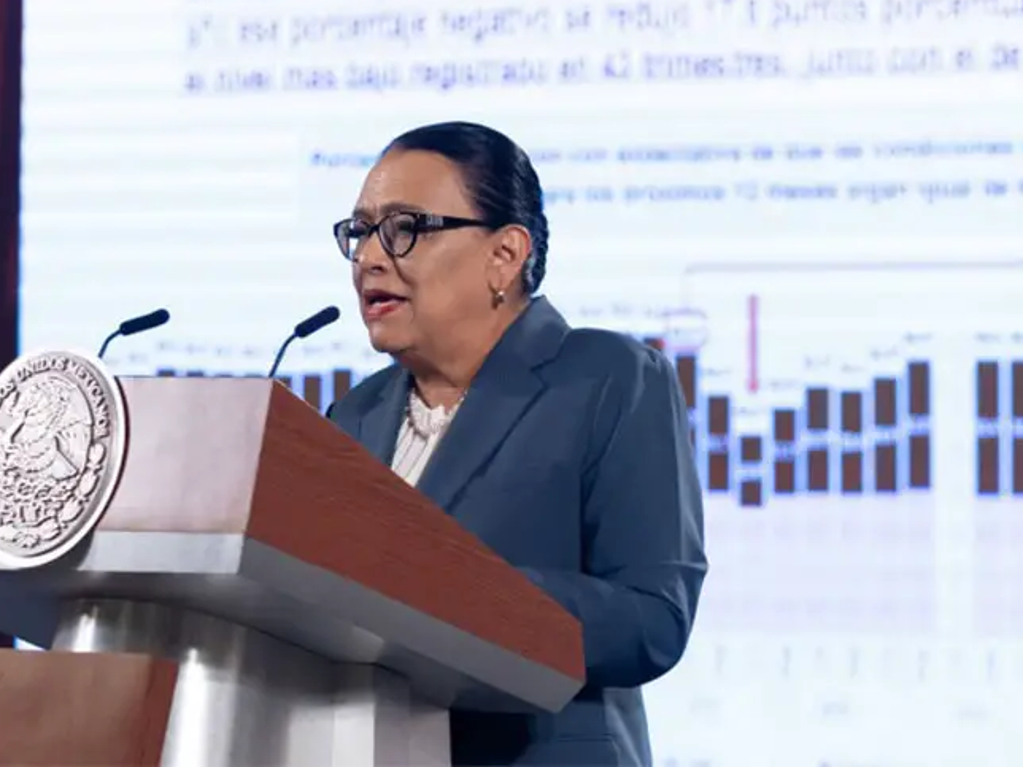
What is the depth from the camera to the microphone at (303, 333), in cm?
603.3
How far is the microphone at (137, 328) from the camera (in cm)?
592.8
